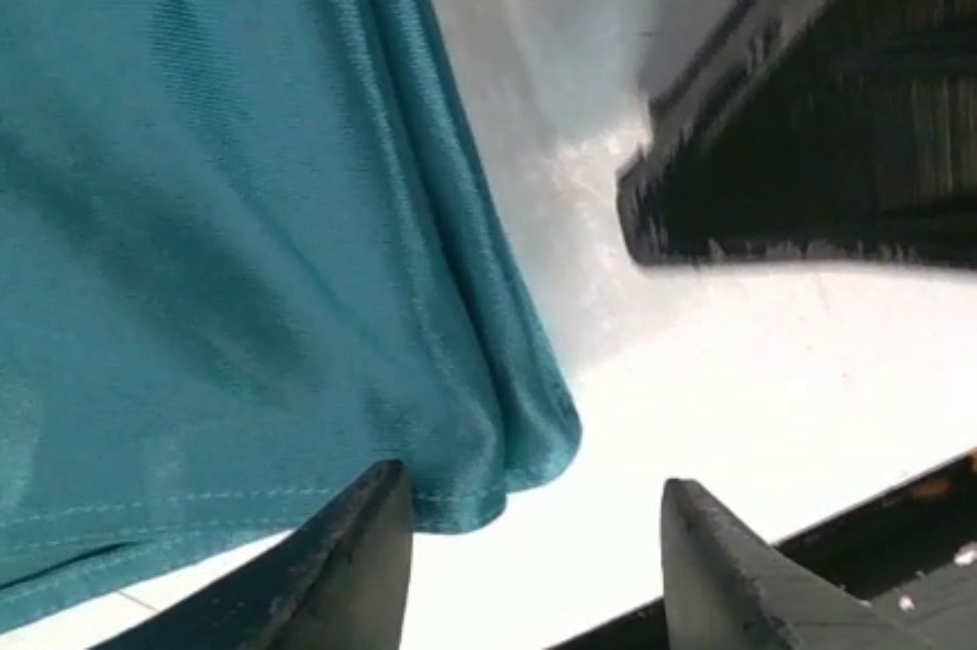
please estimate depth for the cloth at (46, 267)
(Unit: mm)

Its depth is about 138 mm.

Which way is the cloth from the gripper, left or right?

The cloth? left.

